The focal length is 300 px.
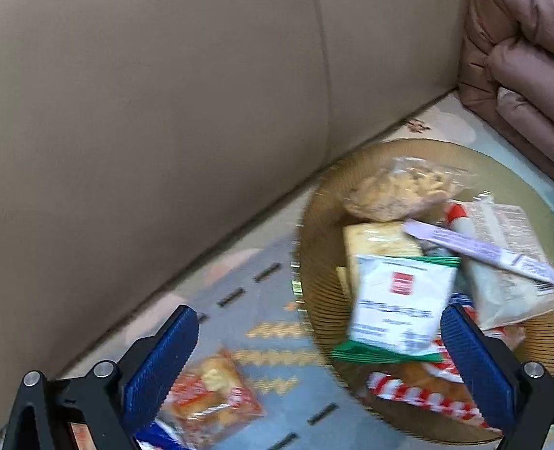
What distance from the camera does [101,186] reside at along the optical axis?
0.162 metres

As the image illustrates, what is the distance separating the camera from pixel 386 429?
192mm

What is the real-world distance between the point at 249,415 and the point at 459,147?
0.322 metres

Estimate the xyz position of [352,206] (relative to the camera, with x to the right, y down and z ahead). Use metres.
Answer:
(0.061, -0.015, 0.233)

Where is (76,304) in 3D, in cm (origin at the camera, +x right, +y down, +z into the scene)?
(-16.4, 6.2, 19.4)

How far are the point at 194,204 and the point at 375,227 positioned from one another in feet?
0.453

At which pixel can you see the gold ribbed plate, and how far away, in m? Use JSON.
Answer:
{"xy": [317, 253], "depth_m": 0.216}

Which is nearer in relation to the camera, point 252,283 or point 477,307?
point 477,307

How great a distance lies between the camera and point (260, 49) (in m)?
0.171

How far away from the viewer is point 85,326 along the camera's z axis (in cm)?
21.4

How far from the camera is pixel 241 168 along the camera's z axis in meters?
0.229

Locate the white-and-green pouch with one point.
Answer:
(399, 306)

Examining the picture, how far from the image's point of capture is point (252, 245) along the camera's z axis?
11.31 inches

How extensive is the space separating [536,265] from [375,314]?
149 mm

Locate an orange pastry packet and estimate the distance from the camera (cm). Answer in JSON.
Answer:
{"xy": [211, 393], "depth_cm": 20.9}

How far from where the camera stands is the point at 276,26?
0.165 meters

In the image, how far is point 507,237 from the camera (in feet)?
0.628

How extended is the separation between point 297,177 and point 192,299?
0.152m

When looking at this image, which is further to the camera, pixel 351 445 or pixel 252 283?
pixel 252 283
